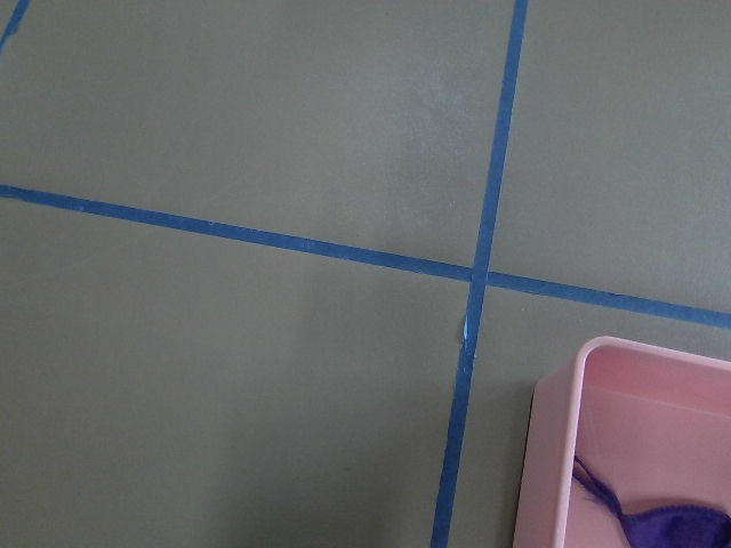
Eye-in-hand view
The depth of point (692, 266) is 35.5 centimetres.
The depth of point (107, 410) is 34.2 centimetres.
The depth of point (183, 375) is 34.8 centimetres.
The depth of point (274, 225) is 37.4 centimetres.
